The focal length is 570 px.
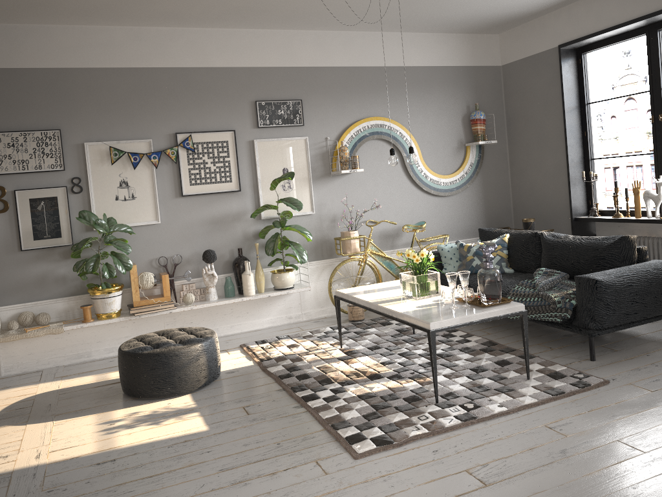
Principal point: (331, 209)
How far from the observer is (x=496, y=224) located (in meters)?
6.91

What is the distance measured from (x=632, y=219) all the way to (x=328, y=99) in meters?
3.21

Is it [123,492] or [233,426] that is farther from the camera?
[233,426]

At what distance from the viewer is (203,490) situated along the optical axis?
2.69 m

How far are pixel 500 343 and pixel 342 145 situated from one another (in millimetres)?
2566

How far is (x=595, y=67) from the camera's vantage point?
4281cm

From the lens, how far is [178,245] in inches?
215

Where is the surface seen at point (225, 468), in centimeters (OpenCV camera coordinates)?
(-53, 131, 289)

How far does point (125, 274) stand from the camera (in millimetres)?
5286

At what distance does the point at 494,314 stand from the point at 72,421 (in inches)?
110

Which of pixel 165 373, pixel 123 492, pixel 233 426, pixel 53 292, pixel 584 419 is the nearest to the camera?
pixel 123 492

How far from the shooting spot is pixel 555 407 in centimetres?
325

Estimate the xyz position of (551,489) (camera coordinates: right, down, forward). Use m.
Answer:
(0.94, 1.19, 2.44)

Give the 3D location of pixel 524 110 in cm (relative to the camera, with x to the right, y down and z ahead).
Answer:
(225, -115, 664)

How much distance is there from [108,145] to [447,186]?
366cm

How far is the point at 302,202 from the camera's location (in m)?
5.93

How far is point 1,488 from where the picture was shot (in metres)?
2.89

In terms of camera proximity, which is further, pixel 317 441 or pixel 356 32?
pixel 356 32

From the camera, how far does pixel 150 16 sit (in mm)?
5053

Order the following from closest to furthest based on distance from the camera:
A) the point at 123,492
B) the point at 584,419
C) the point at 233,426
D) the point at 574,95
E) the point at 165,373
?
the point at 123,492
the point at 584,419
the point at 233,426
the point at 165,373
the point at 574,95

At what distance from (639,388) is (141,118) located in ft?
14.8

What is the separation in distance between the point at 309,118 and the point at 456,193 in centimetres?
195

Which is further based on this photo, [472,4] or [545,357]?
[472,4]
